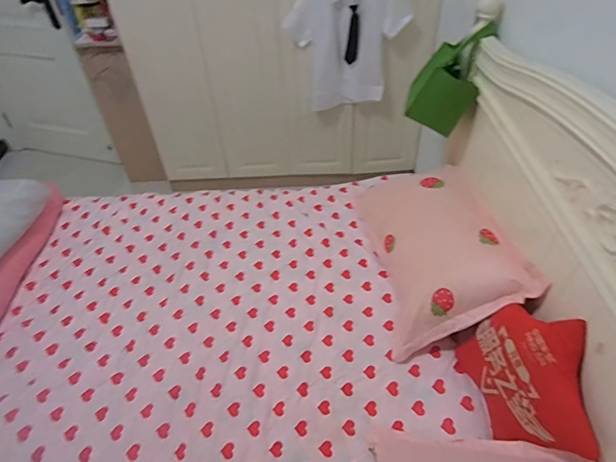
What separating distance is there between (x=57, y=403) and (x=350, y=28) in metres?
1.84

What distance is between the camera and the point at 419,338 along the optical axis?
1176 millimetres

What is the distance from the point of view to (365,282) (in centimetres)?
142.4

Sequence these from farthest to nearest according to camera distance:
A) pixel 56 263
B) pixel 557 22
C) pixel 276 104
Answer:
1. pixel 276 104
2. pixel 56 263
3. pixel 557 22

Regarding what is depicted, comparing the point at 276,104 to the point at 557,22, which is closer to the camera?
the point at 557,22

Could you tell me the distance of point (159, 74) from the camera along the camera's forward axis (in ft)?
7.02

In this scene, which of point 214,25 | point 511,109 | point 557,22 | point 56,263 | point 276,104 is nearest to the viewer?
point 511,109

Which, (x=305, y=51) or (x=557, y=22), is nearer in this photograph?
(x=557, y=22)

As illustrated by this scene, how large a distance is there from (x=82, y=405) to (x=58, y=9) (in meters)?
2.05

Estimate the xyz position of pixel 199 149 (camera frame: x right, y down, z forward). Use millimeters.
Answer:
(-619, -463, 2443)

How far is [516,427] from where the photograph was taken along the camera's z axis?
0.96 metres

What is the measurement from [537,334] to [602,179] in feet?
1.19

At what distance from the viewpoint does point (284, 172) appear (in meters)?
2.55

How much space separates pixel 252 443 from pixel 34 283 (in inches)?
36.19

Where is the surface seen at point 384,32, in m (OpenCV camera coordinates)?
(0.352, -0.919, 1.980)

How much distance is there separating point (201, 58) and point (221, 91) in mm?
185

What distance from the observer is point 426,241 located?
1.44m

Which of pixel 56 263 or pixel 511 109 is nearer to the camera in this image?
pixel 511 109

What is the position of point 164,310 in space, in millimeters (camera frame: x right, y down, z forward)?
(-458, 254, 1362)

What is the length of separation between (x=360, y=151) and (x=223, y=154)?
0.79 m

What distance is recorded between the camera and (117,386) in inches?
46.49

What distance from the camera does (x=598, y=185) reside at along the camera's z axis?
821 millimetres

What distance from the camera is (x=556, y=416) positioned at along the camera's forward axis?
2.905 feet
